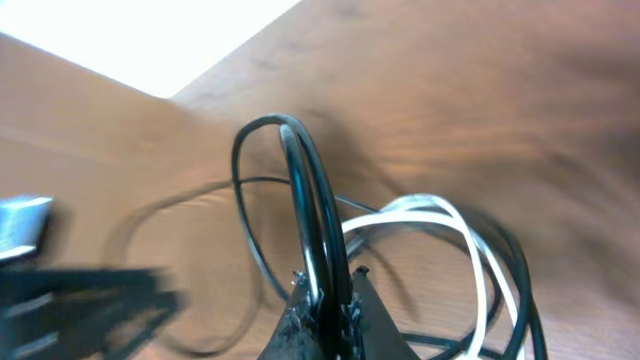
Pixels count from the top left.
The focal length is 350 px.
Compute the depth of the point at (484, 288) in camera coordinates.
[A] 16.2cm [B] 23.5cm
B
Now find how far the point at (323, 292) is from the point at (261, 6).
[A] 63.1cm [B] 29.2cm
A
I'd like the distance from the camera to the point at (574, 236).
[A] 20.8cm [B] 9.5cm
A
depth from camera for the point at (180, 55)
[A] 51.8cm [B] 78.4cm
B
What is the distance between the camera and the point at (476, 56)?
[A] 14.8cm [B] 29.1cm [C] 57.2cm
B
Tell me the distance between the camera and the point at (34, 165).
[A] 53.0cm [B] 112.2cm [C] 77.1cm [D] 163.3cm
C
